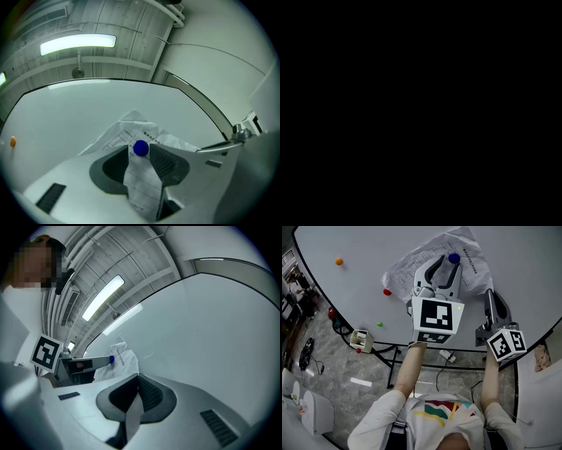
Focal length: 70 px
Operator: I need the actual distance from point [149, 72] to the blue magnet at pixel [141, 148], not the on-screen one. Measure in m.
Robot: Estimated: 1.789 m.
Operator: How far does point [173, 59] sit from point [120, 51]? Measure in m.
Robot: The distance is about 1.137 m.
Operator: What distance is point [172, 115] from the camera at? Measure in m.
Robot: It's 0.227 m away.
